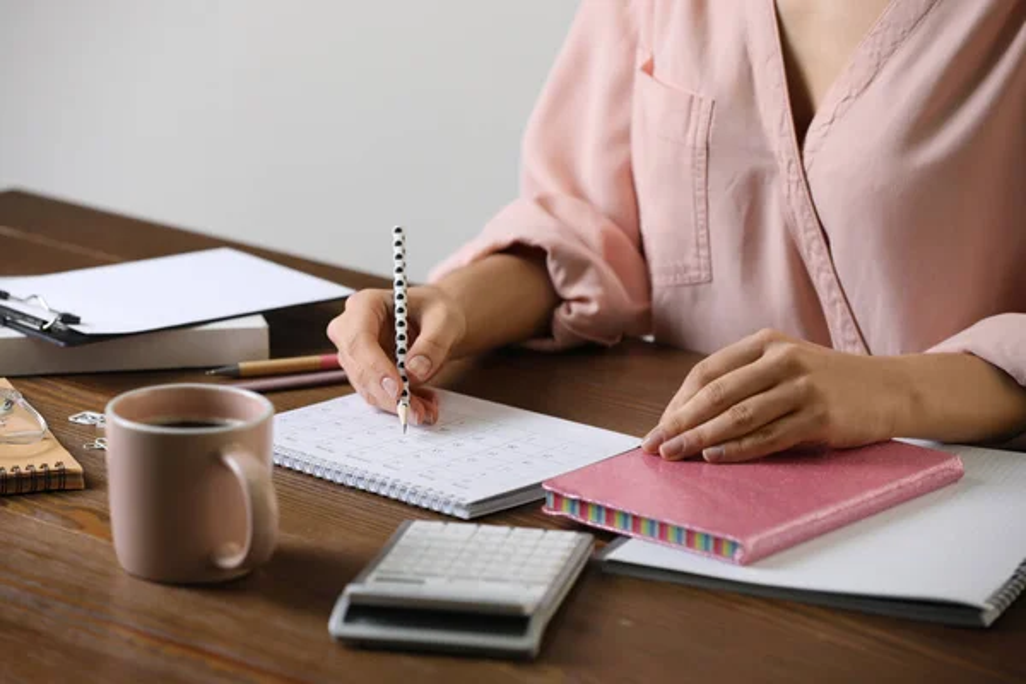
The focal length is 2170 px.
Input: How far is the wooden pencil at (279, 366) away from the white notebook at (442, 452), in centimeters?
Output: My estimate is 21.7 centimeters.
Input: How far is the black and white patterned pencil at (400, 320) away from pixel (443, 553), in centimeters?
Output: My estimate is 29.7 centimeters.
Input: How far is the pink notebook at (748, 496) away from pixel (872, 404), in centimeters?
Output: My estimate is 14.0 centimeters.
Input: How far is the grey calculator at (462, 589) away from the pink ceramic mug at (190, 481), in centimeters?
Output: My estimate is 14.7 centimeters.
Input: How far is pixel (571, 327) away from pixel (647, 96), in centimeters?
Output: My estimate is 19.9 centimeters.
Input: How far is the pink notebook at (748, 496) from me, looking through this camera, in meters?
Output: It's about 1.176 meters away.
